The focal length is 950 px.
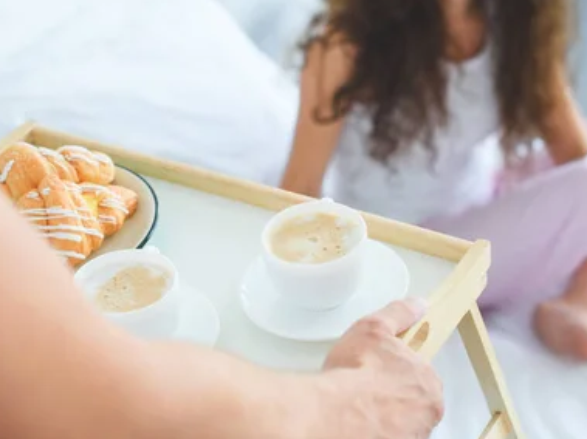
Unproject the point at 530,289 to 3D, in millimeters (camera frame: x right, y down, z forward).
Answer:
(374, 111, 1513)

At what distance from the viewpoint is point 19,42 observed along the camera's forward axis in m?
1.45

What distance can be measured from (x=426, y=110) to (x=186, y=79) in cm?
38

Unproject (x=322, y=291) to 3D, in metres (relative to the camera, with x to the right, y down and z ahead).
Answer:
(0.03, 0.07, 0.86)

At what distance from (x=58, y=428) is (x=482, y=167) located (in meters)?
1.27

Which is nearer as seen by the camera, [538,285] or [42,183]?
[42,183]

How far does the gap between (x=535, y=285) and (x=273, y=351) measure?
2.50 feet

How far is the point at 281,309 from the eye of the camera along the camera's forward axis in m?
0.89

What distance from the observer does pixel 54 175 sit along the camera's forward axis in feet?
3.27

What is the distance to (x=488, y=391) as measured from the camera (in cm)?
101

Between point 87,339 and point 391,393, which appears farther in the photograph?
point 391,393

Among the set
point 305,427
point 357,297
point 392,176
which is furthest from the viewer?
point 392,176

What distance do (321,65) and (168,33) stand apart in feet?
0.95

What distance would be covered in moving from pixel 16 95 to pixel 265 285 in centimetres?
61

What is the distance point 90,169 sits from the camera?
3.37 ft

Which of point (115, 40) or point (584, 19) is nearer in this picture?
point (115, 40)

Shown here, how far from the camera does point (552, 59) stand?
4.93 feet

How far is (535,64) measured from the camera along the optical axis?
1.48 m

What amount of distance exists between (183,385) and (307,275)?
37 cm

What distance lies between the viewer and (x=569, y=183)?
145cm

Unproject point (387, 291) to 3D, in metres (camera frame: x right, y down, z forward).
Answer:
(0.09, 0.07, 0.90)

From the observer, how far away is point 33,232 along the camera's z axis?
0.46m

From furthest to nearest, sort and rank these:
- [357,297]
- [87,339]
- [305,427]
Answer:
[357,297] → [305,427] → [87,339]
